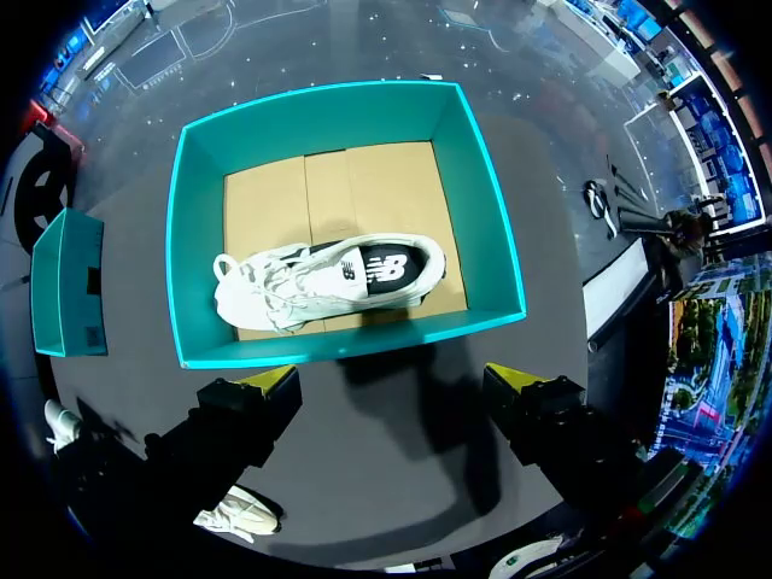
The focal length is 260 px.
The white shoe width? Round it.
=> Best guess: 8 cm.
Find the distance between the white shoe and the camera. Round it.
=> Around 26 cm.
